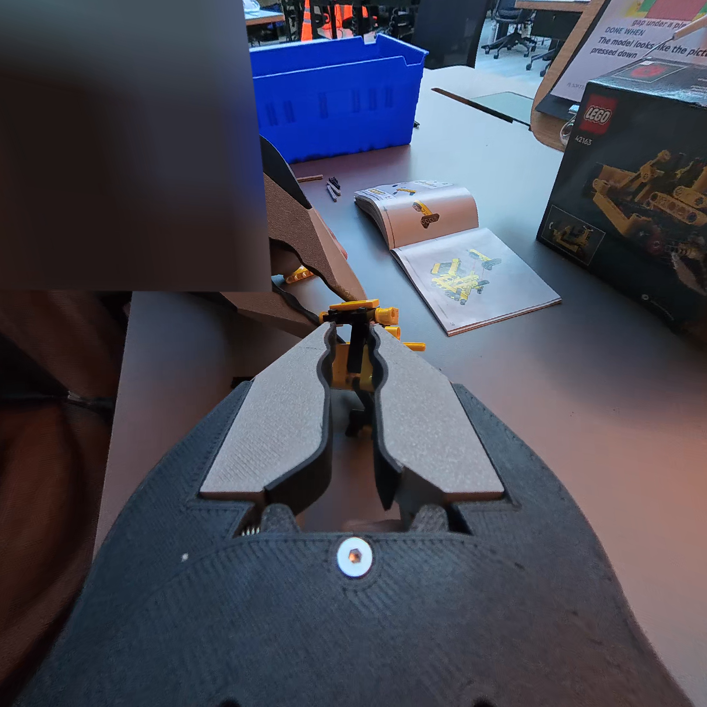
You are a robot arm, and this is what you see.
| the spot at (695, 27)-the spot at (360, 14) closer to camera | spot at (695, 27) |
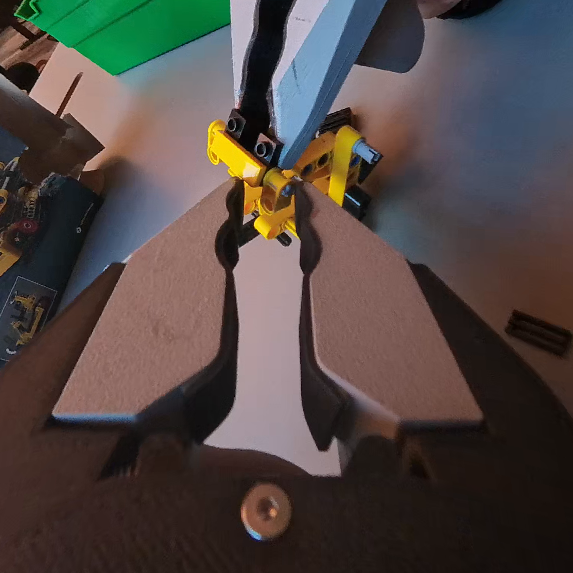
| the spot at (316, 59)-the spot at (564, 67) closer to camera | spot at (316, 59) |
